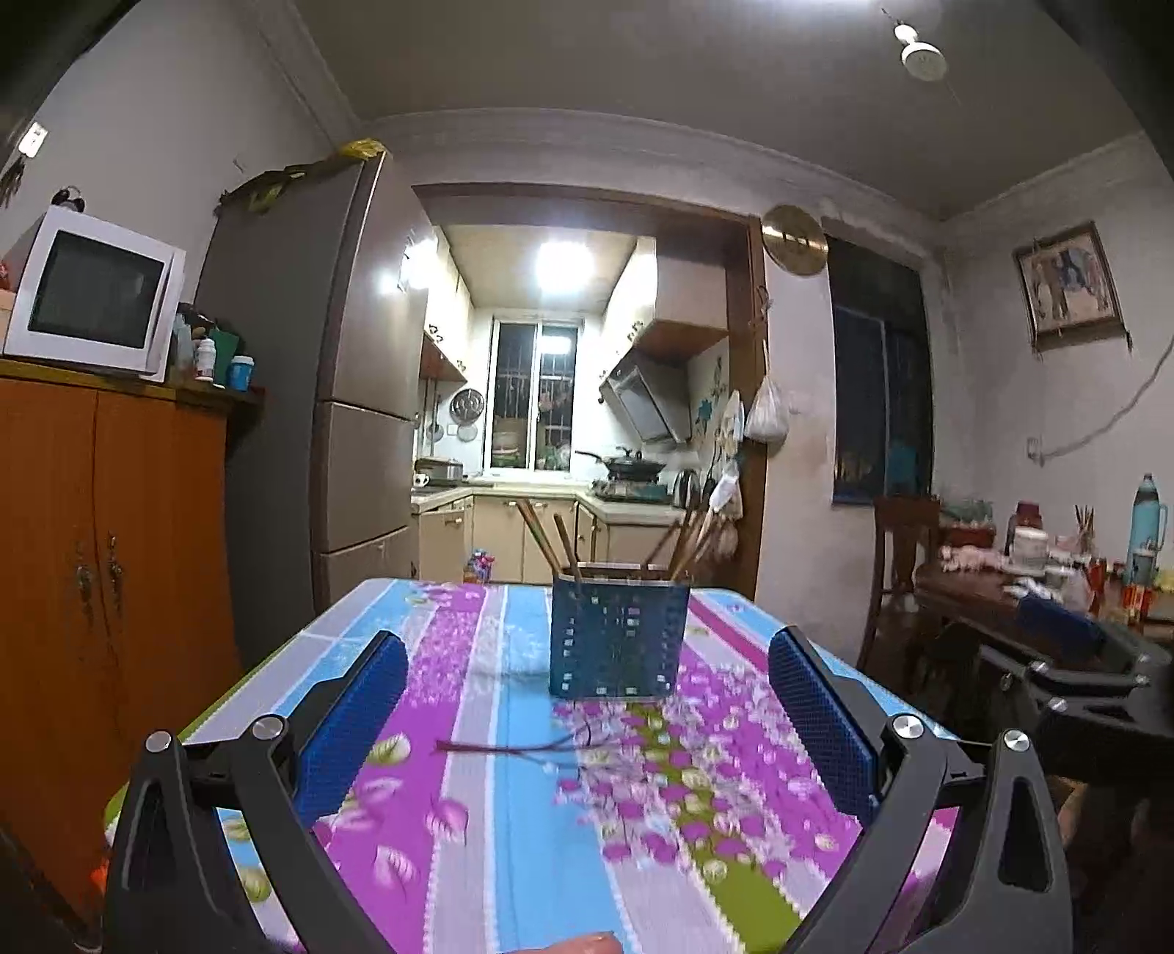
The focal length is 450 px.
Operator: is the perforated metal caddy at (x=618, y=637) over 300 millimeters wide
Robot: No
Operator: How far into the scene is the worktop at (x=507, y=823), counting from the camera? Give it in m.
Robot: About 0.263 meters
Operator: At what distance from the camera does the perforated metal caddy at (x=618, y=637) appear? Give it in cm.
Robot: About 45.6 centimeters
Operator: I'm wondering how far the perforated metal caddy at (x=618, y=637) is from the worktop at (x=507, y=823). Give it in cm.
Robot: About 23.2 centimeters
